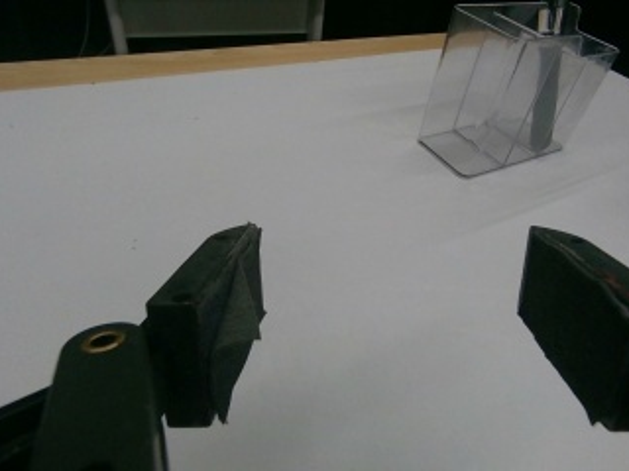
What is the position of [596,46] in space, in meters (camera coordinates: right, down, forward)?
(0.204, -0.138, 0.290)

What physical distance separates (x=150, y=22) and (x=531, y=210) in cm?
159.1

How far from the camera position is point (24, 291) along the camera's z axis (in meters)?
0.202

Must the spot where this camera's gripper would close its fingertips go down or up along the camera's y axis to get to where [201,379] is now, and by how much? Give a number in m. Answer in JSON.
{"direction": "down", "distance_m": 0.017}

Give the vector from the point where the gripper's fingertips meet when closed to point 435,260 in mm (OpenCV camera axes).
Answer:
(51, 8, 132)

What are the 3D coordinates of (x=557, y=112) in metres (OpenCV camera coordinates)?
(0.183, -0.093, 0.305)

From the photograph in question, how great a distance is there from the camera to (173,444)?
16.0cm

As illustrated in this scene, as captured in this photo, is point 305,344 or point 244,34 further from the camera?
point 244,34

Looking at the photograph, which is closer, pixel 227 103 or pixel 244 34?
pixel 227 103

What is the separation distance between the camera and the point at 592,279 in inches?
2.85

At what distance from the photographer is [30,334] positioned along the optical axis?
0.611ft

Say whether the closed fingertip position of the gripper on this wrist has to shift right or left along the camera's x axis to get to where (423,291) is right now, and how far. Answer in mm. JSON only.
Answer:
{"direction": "right", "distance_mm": 39}

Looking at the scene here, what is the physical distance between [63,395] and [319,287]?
0.165m

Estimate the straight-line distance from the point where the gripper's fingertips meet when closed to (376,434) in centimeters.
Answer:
9.3

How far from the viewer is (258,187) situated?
0.900 ft

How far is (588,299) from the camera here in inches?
2.88

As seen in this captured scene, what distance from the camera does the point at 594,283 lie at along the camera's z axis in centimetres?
7.2

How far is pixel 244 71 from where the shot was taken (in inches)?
15.65

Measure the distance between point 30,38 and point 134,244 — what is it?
4.802ft

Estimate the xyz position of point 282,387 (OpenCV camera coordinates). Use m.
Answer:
(-0.013, 0.064, 0.179)

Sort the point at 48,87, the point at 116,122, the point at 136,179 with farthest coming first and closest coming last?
the point at 48,87
the point at 116,122
the point at 136,179

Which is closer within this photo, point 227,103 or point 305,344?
point 305,344

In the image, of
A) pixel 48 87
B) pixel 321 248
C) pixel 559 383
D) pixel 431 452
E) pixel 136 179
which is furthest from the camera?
pixel 48 87

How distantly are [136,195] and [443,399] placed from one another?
0.201 metres

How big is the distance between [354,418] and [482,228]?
0.155 metres

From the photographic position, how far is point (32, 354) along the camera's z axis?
0.180m

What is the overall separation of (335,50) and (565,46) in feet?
0.865
